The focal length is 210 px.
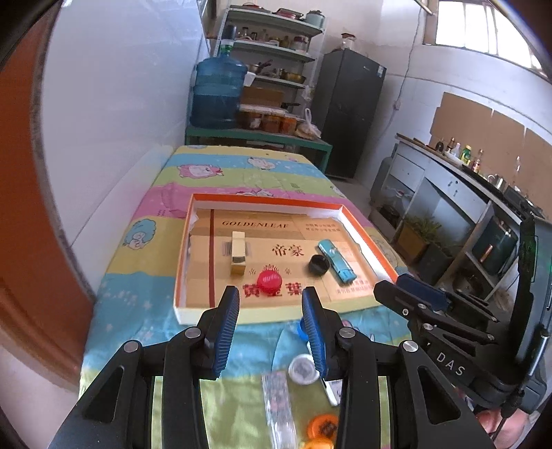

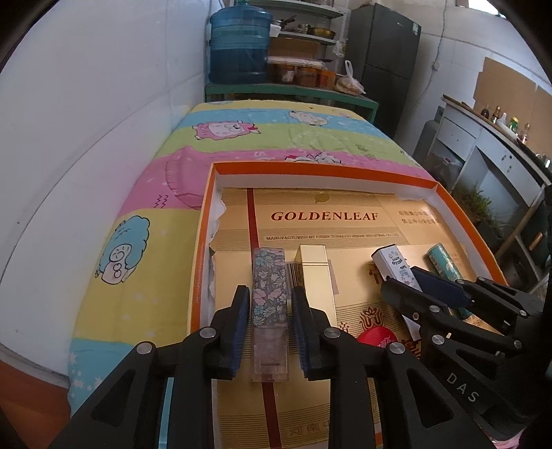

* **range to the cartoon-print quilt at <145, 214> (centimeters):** 17.9
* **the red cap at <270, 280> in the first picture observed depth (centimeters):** 25.2
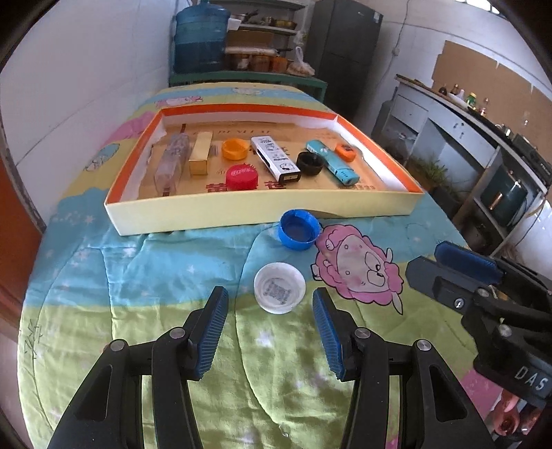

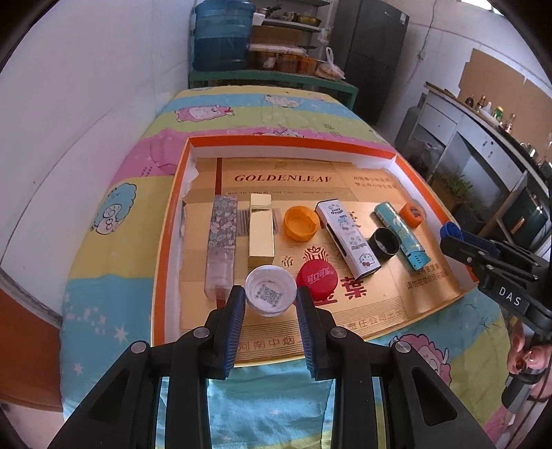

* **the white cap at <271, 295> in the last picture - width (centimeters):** 3.1
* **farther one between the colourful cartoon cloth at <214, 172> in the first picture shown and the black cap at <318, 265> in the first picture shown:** colourful cartoon cloth
